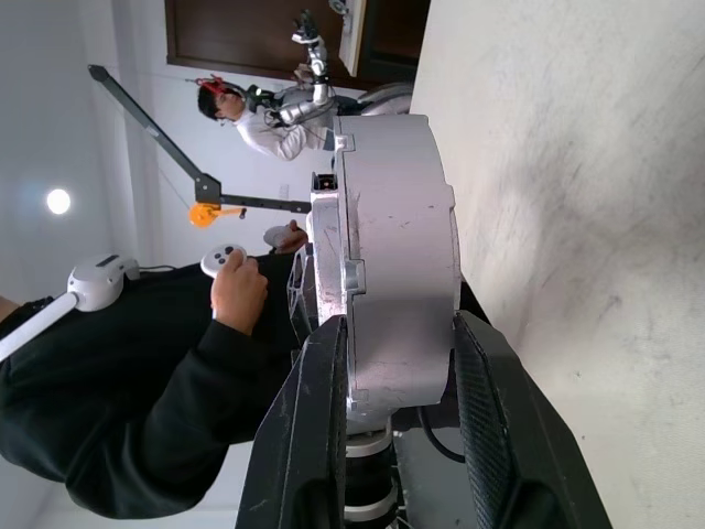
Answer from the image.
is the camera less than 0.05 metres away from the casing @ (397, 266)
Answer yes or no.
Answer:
no
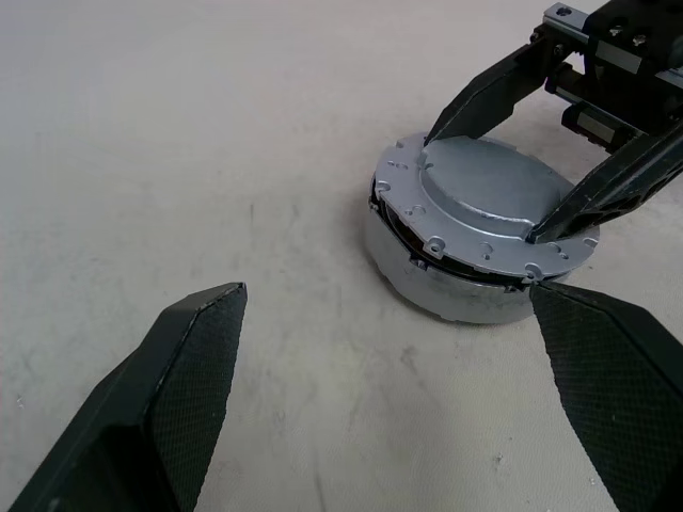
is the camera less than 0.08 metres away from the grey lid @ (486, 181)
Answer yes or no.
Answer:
no
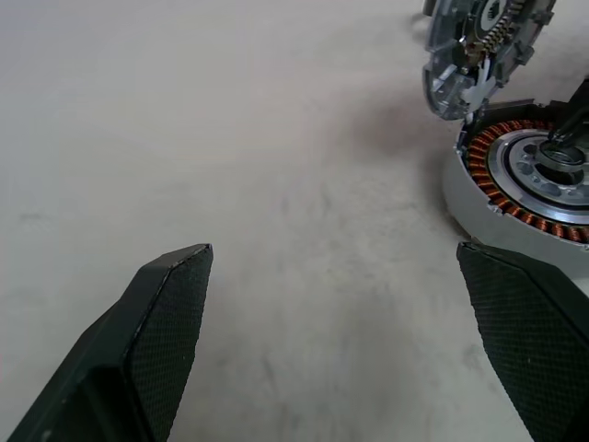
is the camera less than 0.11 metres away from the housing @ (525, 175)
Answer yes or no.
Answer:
no
